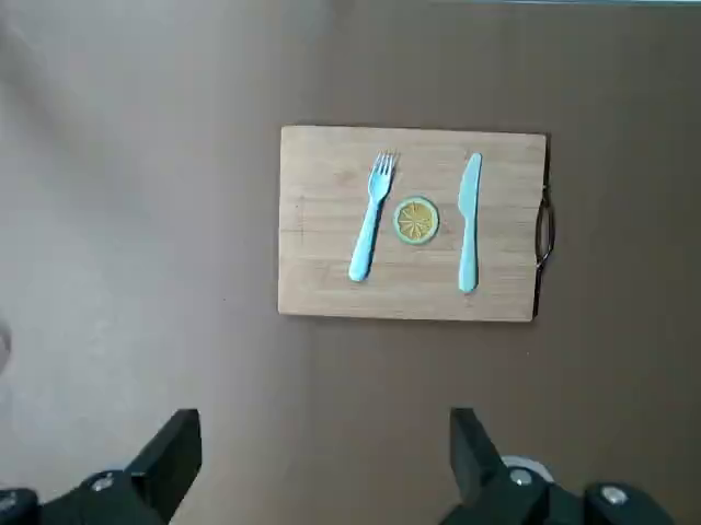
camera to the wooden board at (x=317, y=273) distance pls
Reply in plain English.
553 mm or so.
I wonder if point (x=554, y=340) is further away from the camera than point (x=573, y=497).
Yep
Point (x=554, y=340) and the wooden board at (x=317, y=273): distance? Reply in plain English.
Just about 330 mm.
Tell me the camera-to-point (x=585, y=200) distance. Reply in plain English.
Roughly 547 mm from the viewpoint.
